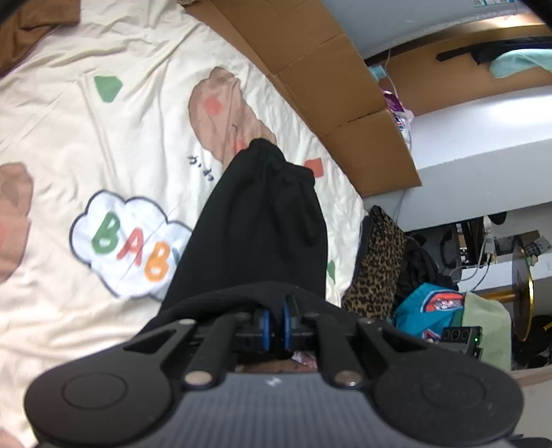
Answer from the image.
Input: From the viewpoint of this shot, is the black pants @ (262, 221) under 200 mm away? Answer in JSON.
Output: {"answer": false}
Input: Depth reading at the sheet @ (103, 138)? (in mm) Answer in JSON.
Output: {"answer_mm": 238}
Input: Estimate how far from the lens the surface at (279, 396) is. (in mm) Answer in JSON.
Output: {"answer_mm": 53}
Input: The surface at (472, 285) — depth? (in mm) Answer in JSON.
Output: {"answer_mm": 1003}
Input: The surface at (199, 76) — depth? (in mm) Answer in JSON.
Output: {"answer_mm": 351}
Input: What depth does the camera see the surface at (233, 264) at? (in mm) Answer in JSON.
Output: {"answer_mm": 330}
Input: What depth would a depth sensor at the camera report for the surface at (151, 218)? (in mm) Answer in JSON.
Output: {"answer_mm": 280}
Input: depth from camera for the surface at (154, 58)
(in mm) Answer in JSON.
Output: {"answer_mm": 286}
